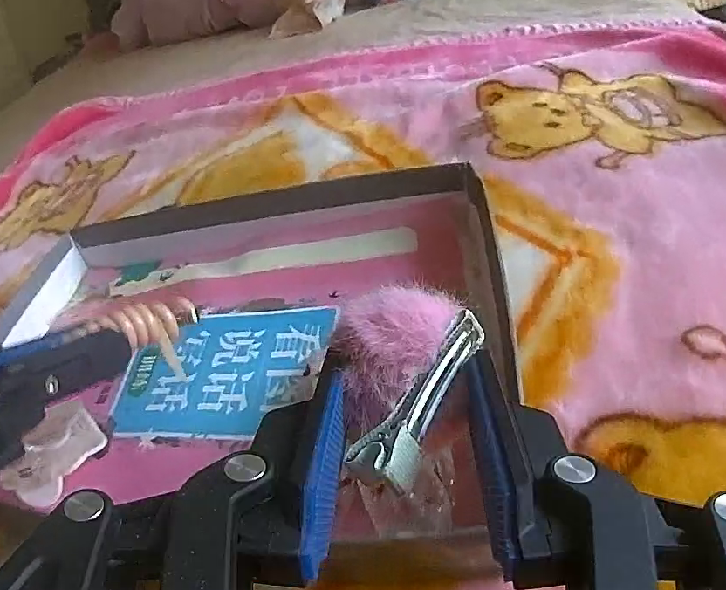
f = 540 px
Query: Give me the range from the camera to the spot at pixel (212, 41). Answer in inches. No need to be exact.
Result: 45 in
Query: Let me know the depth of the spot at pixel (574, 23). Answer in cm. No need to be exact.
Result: 64 cm
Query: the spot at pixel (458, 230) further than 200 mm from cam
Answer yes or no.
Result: Yes
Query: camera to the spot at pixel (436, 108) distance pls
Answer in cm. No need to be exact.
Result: 47 cm
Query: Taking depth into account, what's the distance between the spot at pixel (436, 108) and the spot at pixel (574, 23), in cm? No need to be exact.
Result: 35 cm
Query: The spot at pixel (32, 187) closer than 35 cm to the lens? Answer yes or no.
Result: No
